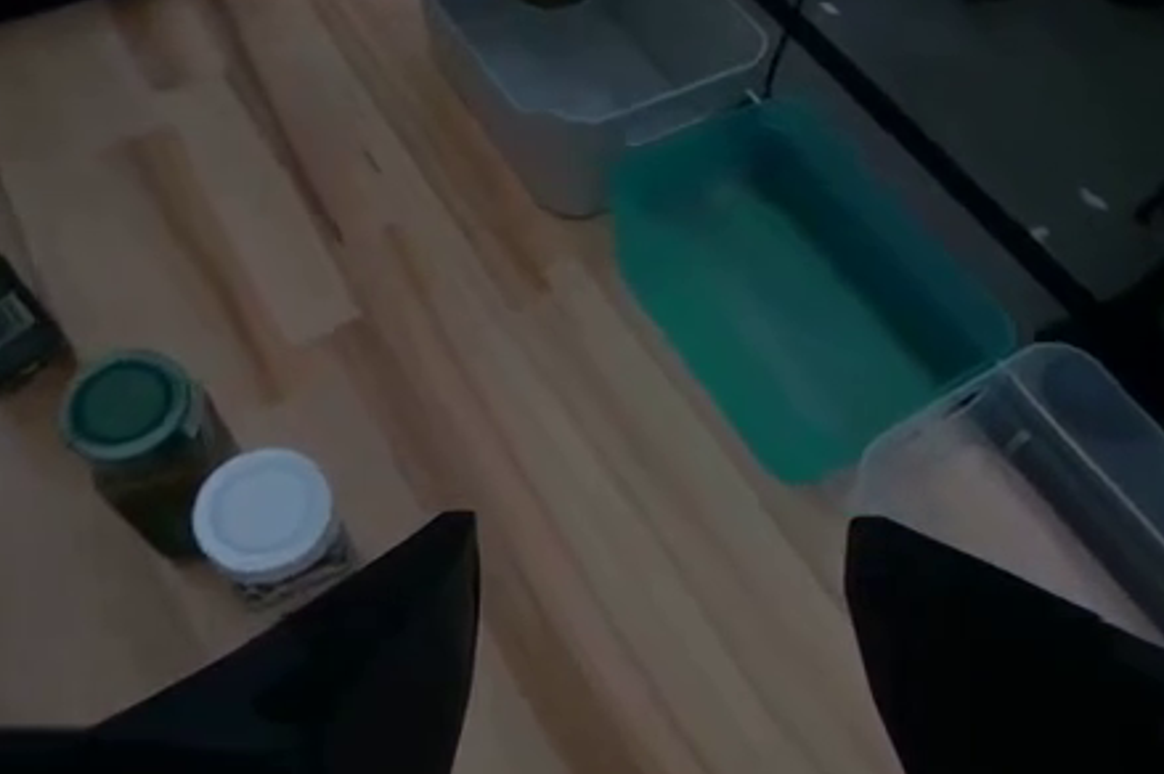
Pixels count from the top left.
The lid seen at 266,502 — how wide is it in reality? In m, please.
Probably around 0.044 m.
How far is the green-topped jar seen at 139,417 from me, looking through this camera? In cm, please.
It's roughly 29.9 cm from the lens.
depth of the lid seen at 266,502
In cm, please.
28.7 cm.
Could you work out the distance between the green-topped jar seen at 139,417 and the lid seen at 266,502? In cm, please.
My estimate is 5.7 cm.
